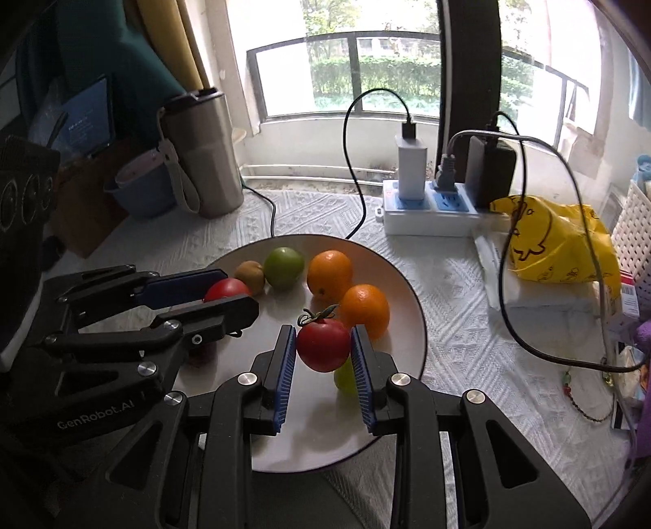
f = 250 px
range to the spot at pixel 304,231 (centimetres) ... 26
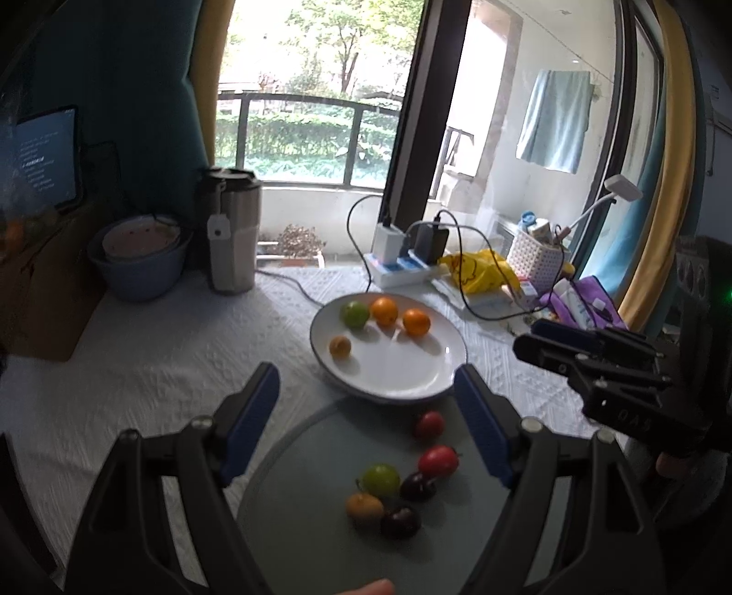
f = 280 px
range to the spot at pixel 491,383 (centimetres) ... 31
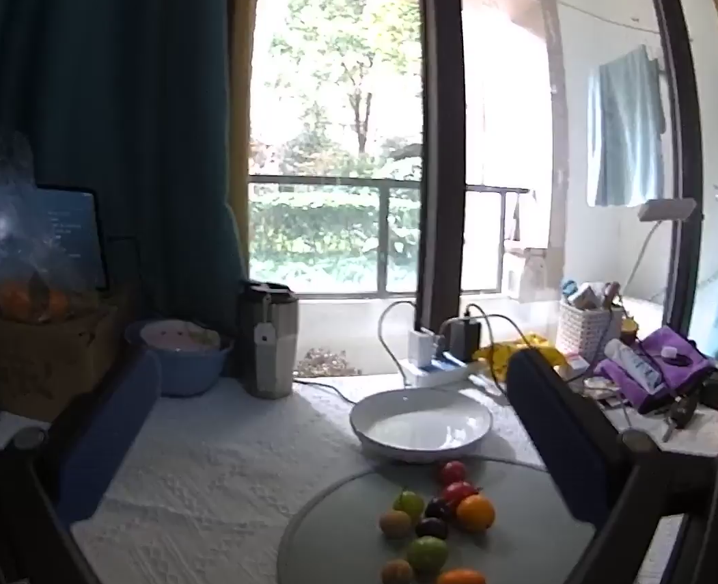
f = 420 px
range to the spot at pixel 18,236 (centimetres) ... 40
